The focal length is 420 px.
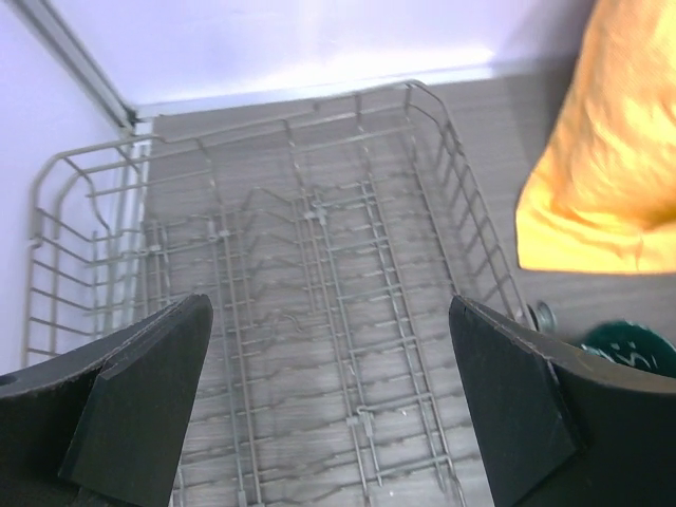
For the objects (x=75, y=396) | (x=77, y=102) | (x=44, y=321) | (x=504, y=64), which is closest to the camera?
(x=75, y=396)

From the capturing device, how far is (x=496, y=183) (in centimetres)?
50.0

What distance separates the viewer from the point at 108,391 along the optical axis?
0.269ft

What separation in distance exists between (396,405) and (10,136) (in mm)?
465

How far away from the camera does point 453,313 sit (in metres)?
0.15

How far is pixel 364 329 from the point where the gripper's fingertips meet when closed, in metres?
0.30

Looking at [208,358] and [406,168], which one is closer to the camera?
[208,358]

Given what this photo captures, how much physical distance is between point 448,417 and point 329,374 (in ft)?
0.41

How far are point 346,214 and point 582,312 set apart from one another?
0.908 ft

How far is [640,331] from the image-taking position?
1.134 ft

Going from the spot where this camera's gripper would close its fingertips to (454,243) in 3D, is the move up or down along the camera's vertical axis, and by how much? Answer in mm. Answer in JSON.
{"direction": "up", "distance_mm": 32}

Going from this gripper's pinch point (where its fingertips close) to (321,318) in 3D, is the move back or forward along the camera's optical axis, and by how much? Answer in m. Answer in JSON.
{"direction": "forward", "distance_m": 0.299}

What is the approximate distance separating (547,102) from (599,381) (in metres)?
0.57

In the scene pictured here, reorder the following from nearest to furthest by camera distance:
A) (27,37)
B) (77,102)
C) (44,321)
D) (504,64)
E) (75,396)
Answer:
1. (75,396)
2. (44,321)
3. (27,37)
4. (77,102)
5. (504,64)

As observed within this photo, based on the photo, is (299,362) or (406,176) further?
(406,176)

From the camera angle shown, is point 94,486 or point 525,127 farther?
point 525,127

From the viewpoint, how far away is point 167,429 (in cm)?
11.1

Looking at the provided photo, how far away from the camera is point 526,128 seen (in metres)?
0.53

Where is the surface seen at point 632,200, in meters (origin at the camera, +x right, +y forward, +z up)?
(0.300, 0.420, 0.057)

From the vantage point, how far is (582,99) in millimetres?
451

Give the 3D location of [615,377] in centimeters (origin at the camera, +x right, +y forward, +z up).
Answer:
(5.1, 7.6, -2.2)

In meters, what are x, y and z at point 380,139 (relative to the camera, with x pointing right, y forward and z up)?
(0.054, 0.535, 0.149)

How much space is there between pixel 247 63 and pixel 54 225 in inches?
12.27

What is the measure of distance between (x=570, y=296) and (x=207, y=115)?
51.3 centimetres

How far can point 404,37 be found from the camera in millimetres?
541

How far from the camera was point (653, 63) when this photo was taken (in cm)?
37.5

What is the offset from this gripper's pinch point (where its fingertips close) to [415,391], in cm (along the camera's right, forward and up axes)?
(8.0, 26.6, -11.8)
